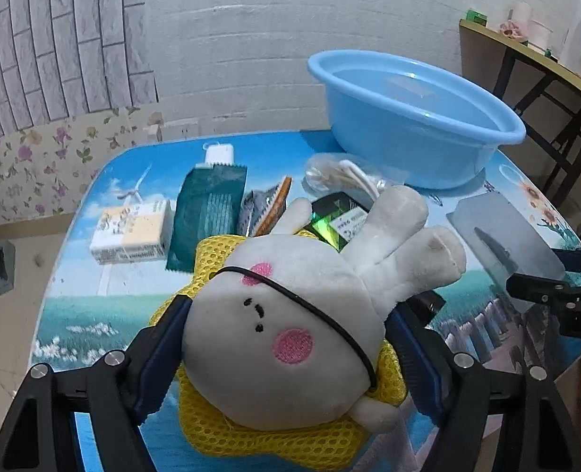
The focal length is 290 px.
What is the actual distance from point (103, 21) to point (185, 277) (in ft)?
2.33

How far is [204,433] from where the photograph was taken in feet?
0.29

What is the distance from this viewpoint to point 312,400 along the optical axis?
0.08 metres

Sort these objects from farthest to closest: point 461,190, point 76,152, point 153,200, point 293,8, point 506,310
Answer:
point 76,152
point 293,8
point 461,190
point 153,200
point 506,310

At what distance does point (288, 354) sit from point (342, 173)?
17.7 cm

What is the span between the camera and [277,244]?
0.11 metres

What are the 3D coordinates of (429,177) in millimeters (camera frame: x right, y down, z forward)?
(130, -53, 245)

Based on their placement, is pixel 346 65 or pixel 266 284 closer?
pixel 266 284

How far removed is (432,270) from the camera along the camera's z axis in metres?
0.09

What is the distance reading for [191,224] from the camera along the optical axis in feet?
0.65

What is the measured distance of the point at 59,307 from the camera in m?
0.16

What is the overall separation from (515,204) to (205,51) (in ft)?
2.33

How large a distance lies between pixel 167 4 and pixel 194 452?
0.78 metres

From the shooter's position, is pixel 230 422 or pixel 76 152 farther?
pixel 76 152

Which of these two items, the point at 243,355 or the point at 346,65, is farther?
the point at 346,65

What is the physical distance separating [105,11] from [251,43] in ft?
1.28

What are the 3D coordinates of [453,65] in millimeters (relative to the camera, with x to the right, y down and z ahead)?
(530, -539, 707)

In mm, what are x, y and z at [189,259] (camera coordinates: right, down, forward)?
(-71, 17, 195)

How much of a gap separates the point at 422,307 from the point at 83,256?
25.6 centimetres

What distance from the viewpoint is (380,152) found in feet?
0.81

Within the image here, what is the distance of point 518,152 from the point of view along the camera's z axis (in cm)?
106.9

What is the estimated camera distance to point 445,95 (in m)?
0.33

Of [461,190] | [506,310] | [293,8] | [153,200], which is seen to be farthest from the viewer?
[293,8]
